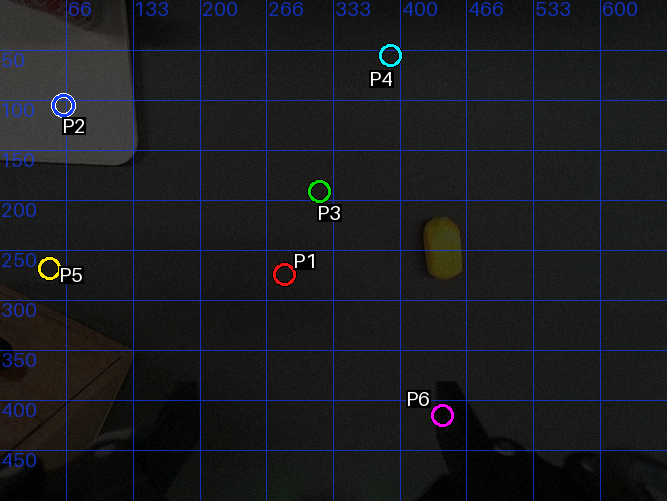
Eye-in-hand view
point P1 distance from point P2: 0.35 metres
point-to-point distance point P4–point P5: 0.54 metres
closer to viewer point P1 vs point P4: point P4
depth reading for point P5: 0.56 metres
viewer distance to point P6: 0.13 metres
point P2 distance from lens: 0.50 metres
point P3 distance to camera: 0.52 metres
